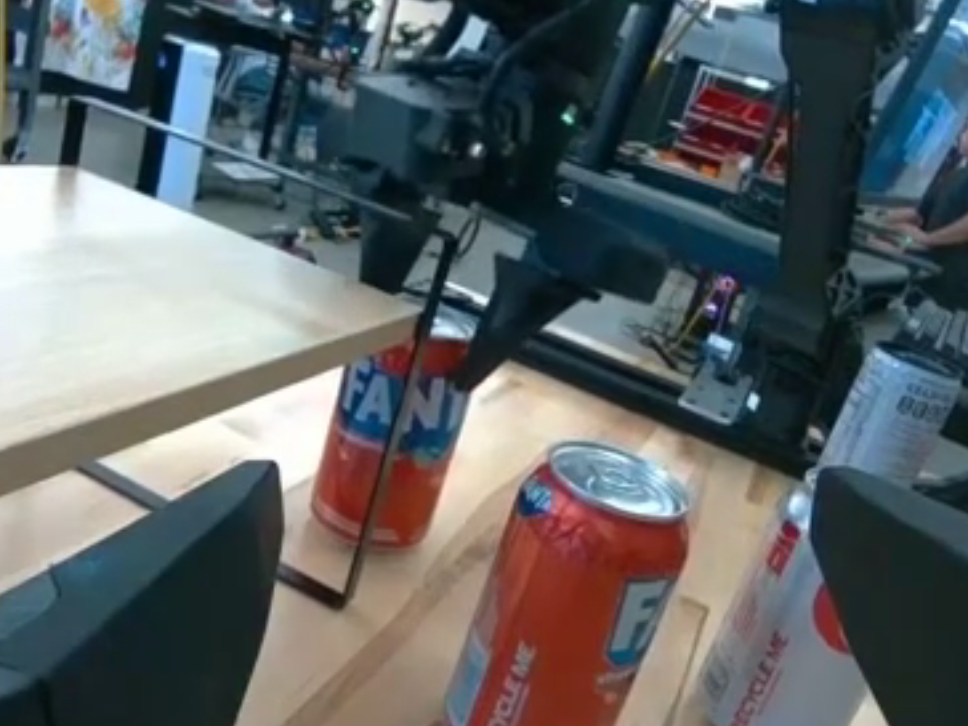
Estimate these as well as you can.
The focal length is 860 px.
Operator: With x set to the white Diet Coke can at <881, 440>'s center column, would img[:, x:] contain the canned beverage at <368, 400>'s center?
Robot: no
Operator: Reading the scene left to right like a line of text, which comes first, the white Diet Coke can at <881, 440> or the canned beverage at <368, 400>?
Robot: the canned beverage
